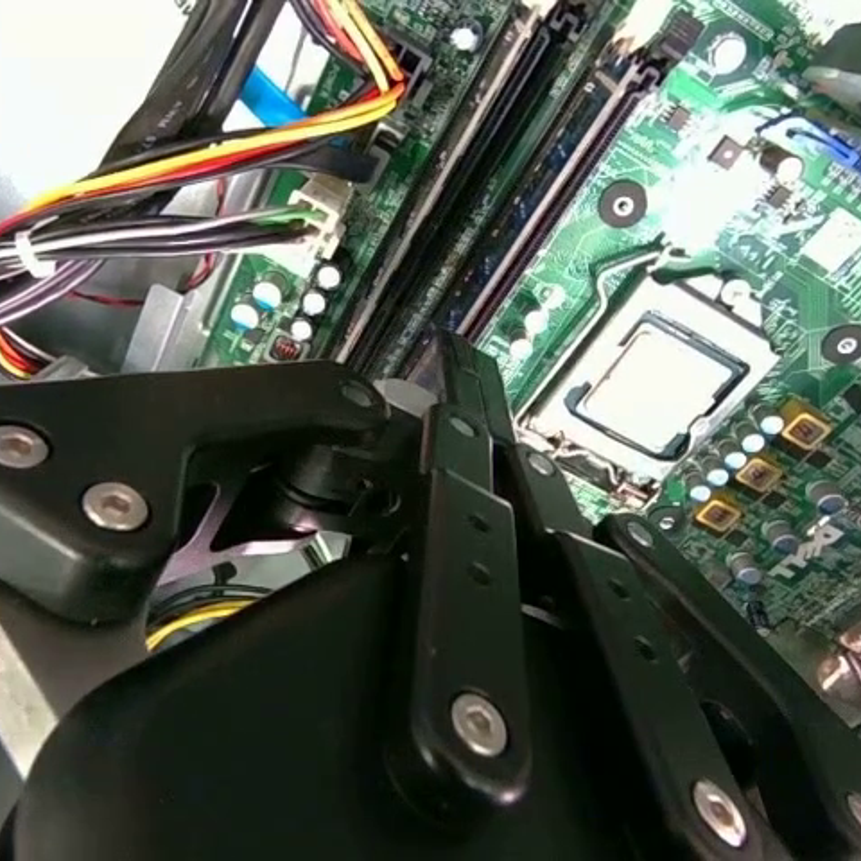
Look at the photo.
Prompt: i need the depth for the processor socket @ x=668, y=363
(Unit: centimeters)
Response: 19.5 cm

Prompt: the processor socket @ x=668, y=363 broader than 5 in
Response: No

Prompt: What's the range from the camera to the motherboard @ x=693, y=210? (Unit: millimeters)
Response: 177 mm

